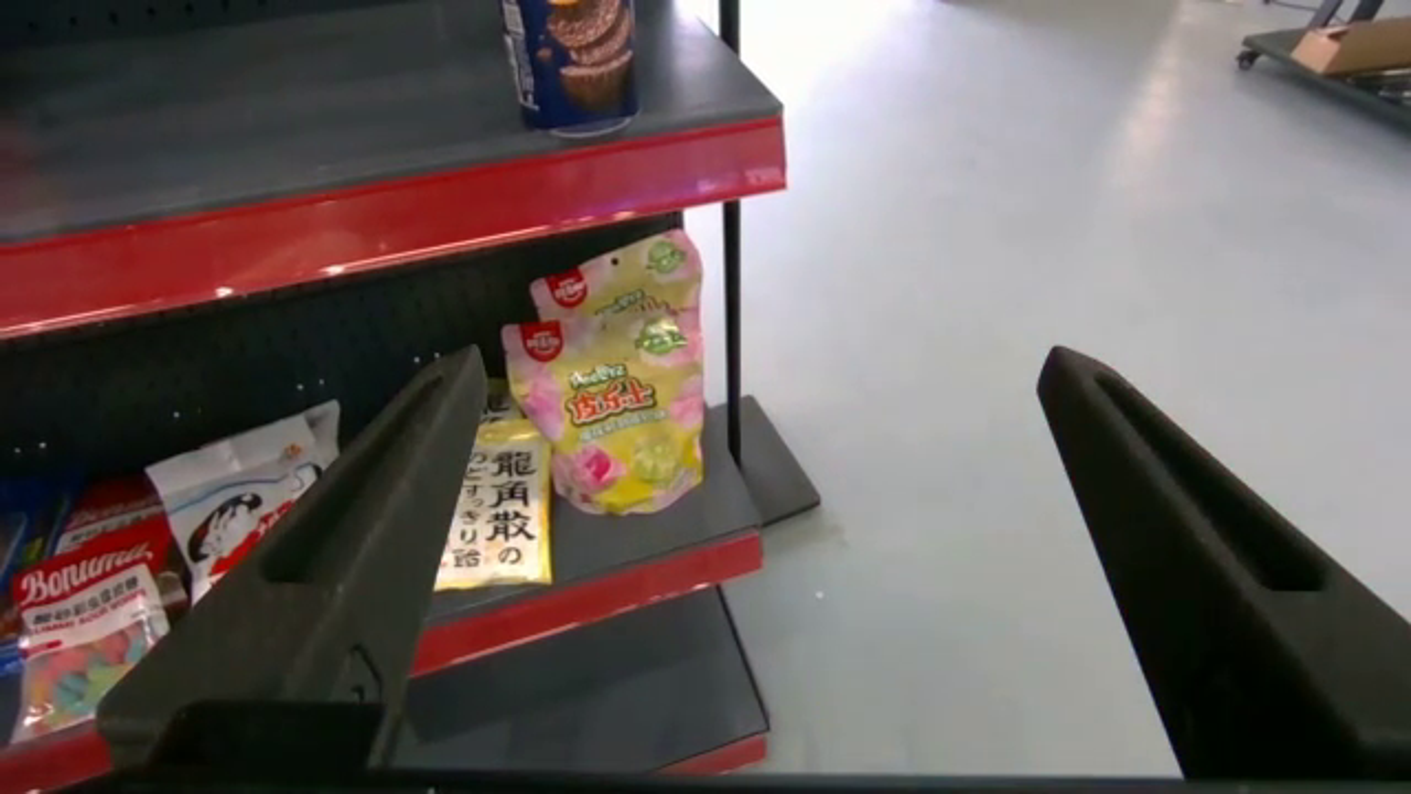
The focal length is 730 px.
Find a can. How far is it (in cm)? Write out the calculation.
Position in the image: (569, 36)
Opposite edges: (512, 69), (633, 65)
Apparent span = √((633 − 512)² + (69 − 65)²) = 121 px
Physical span ≈ 6.1 cm
Distance from the camera = focal length × physical span ÷ apparent span = 730 × 6.1 ÷ 121 = 36.8 cm
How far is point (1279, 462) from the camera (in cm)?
144.6
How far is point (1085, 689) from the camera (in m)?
1.12
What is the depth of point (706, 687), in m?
1.01
